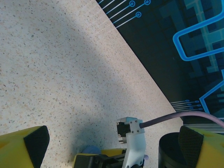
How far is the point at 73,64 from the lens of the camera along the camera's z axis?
29.6cm

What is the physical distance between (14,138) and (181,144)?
0.335ft

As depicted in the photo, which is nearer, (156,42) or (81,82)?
(81,82)

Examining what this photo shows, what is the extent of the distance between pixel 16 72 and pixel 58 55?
0.086 meters

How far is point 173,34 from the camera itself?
1.425 ft

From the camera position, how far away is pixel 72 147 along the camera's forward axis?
0.256 meters

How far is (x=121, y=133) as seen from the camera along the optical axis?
0.713 feet

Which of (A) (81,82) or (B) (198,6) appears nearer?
(A) (81,82)

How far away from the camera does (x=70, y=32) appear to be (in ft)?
1.008

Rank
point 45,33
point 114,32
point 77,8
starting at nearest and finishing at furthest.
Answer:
point 45,33, point 77,8, point 114,32

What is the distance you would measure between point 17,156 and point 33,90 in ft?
0.596

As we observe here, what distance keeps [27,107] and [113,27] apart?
353 millimetres

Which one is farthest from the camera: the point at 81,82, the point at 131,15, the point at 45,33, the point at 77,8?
the point at 131,15

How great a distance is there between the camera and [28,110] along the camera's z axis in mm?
212

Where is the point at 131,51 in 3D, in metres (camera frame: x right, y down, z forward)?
(0.073, -0.122, 0.513)

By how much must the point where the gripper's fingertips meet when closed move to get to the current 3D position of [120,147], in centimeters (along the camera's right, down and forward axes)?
(2.1, 13.5, 26.6)

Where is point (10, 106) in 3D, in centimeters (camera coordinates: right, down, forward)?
(-14.8, 3.3, 19.6)

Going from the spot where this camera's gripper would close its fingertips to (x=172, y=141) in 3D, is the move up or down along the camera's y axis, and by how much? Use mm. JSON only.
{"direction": "down", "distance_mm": 31}

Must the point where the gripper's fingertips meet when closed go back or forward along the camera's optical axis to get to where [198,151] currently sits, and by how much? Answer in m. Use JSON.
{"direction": "back", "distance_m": 0.019}

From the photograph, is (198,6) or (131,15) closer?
(198,6)

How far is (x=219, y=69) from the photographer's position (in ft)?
1.623

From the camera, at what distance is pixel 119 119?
0.230 meters

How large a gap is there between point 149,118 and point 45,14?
0.456 meters

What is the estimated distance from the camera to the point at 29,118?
0.695 feet

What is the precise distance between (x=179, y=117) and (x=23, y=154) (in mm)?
889

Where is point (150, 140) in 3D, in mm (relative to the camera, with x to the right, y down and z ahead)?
(138, 203, 489)

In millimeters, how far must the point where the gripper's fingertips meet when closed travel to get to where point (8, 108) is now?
180
